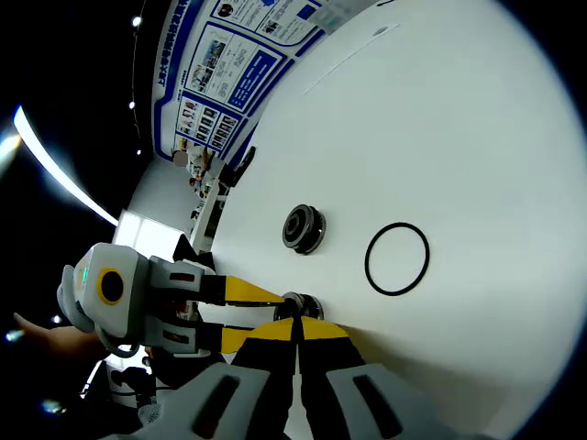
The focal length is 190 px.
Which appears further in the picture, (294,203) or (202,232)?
(202,232)

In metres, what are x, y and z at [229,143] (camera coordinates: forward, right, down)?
(3.005, -1.166, -1.459)

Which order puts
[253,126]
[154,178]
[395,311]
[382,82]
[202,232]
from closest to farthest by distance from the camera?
[395,311]
[382,82]
[202,232]
[253,126]
[154,178]

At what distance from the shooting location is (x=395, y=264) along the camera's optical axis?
0.101 m

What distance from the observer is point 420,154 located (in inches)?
4.17

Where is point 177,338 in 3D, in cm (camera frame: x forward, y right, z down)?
(11.6, -9.7, 9.0)

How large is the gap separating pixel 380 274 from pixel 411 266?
0.021m

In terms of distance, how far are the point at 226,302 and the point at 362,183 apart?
0.467 ft

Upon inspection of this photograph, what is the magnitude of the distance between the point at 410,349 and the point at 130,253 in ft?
0.679

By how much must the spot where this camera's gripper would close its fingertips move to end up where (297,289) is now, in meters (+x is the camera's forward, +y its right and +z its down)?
(0.043, -0.004, -0.007)

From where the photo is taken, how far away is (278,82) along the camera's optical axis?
184.4 cm

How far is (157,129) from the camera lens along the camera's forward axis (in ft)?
8.767

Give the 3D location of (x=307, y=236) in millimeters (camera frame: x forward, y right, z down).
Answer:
(158, 9, 7)

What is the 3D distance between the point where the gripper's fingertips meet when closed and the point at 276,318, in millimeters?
26

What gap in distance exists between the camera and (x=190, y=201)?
3.905 meters

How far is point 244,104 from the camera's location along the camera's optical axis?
2206 mm

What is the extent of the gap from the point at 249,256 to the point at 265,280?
0.258 ft

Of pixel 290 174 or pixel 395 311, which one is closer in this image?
pixel 395 311

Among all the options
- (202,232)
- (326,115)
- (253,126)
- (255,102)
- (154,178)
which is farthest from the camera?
(154,178)

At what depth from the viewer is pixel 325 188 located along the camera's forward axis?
0.188 metres

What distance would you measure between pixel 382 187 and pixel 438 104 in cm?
8.7

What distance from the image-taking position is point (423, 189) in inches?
3.90

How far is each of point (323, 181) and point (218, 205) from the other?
207.0 centimetres

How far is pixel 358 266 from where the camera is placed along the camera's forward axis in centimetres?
12.4

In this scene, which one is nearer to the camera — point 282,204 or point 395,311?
point 395,311

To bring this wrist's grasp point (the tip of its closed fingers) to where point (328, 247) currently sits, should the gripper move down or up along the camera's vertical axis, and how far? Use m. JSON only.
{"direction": "up", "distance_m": 0.046}

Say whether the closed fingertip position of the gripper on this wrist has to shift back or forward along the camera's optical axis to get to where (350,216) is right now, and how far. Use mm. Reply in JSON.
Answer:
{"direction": "forward", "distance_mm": 20}
